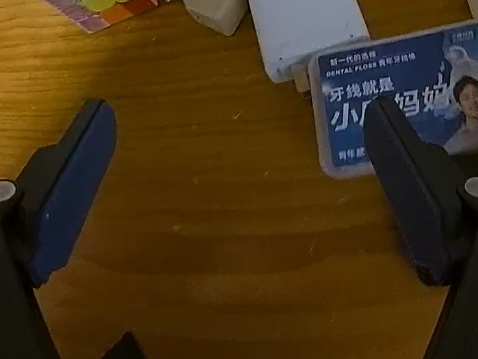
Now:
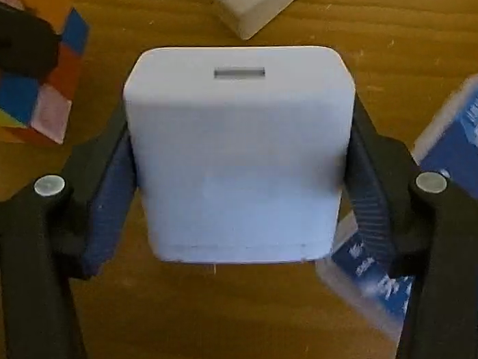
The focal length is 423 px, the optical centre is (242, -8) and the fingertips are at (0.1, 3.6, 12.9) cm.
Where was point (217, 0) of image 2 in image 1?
[199, 14]
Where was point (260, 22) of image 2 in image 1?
[235, 20]
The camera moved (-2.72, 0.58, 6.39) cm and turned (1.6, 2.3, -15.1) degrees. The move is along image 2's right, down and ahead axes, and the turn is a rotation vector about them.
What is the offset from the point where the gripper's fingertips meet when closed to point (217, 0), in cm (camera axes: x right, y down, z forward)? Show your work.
In image 1: (199, 14)
Lens distortion: small
Without the rotation = (199, 14) rotated by (-1.6, -2.3, 15.1) degrees = (176, 12)
Shift in x = 176 - 217 = -41 px
Pixels from centre = 176 - 242 = -66 px
Depth = (focal length * move right - pixels from centre * move ahead) / shift = (423 * (-2.72) - (-66) * 6.39) / (-41) = (-1150.56 - (-421.74)) / (-41) = -728.82 / (-41) = 17.8 cm
Right of the camera = (x - centre x) * depth / focal length = (217 - 242) * 17.8 / 423 = -1.1 cm
Down from the camera = (y - centre y) * depth / focal length = (0 - (-8)) * 17.8 / 423 = 0.3 cm
From the fingertips = (right, down, depth) - fingertips = (-1.1, 0.3, 17.8) - (0.1, 3.6, 12.9) = (-1.2, -3.3, 4.9) cm
Between the fingers? no
